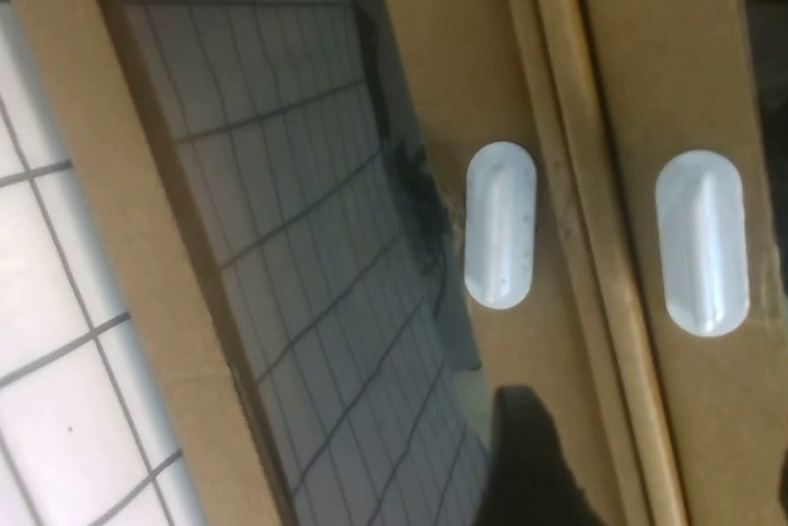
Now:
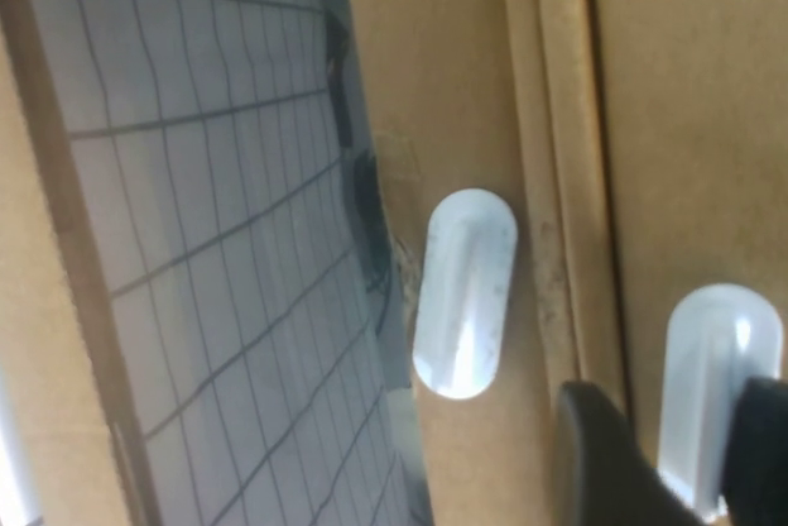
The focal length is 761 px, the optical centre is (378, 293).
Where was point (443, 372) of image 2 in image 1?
[490, 288]
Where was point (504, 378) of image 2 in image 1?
[537, 289]
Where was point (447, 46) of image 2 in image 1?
[467, 34]
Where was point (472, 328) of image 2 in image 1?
[509, 250]
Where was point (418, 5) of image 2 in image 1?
[442, 6]
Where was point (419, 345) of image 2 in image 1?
[469, 270]
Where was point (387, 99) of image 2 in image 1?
[425, 80]
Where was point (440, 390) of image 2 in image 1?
[488, 303]
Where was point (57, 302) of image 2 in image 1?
[181, 272]
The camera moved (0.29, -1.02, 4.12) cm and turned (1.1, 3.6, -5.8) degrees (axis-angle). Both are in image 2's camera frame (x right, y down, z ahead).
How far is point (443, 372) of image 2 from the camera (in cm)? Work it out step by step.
In image 1: (490, 288)
Lens distortion: small
Without the rotation = (490, 288) rotated by (-1.1, -3.6, 5.8) degrees = (441, 311)
Shift in y = 311 - 372 = -61 px
Pixels from centre = 311 - 293 = 18 px
Depth = (focal length * move down - pixels from centre * move ahead) / shift = (761 * (-1.02) - 18 * 4.12) / (-61) = (-776.22 - 74.16) / (-61) = -850.38 / (-61) = 13.9 cm
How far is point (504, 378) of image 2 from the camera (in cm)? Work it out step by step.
In image 1: (537, 289)
Lens distortion: small
Without the rotation = (537, 289) rotated by (-1.1, -3.6, 5.8) degrees = (487, 317)
Shift in y = 317 - 378 = -61 px
Pixels from centre = 317 - 293 = 24 px
Depth = (focal length * move down - pixels from centre * move ahead) / shift = (761 * (-1.02) - 24 * 4.12) / (-61) = (-776.22 - 98.88) / (-61) = -875.1 / (-61) = 14.3 cm
